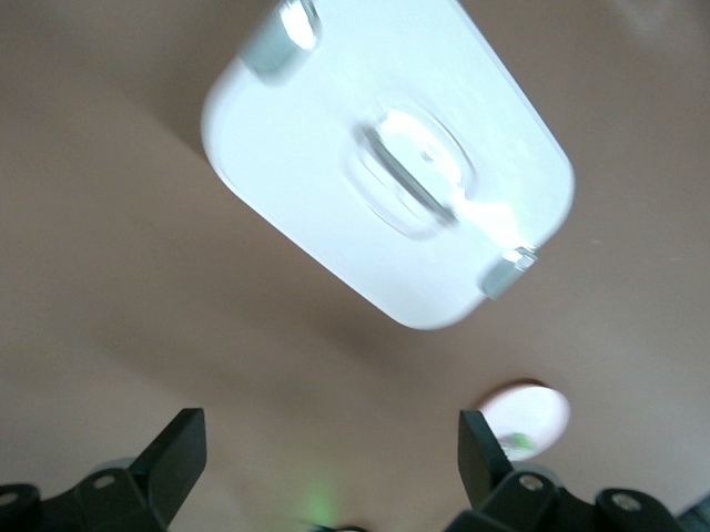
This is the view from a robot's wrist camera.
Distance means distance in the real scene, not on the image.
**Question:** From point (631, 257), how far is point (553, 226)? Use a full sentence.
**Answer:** In the real scene, point (631, 257) and point (553, 226) are separated by 34.0 centimeters, point to point.

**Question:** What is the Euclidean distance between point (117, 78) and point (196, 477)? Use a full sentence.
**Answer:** A string stretched from point (117, 78) to point (196, 477) would measure 44.7 centimeters.

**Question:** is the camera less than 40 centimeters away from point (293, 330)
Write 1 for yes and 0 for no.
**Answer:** 0

